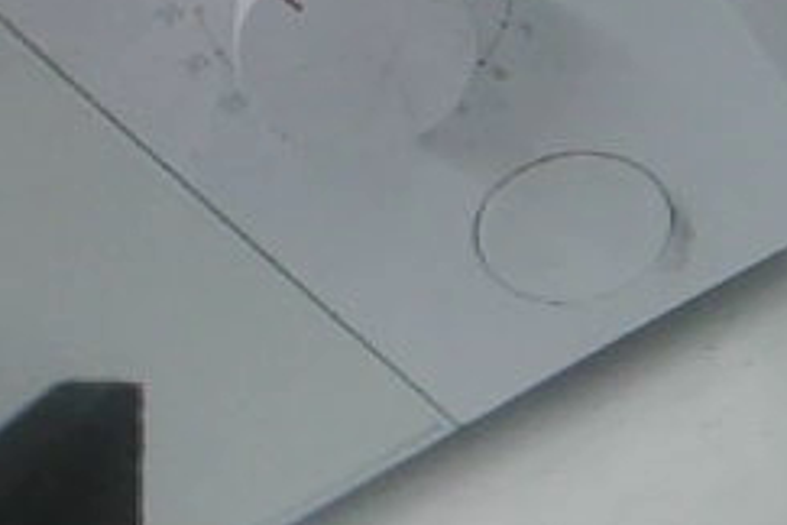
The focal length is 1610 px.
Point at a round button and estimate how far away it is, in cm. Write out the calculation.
Position in the image: (574, 225)
Edges: (474, 228), (678, 228)
Size in the image = 678 - 474 = 204 px
Physical size ≈ 3.6 cm
Distance = focal length * physical size / size in the image = 1610 * 3.6 / 204 = 28.4 cm
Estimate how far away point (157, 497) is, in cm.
31.7
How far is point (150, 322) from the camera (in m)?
0.290
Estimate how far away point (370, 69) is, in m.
0.242
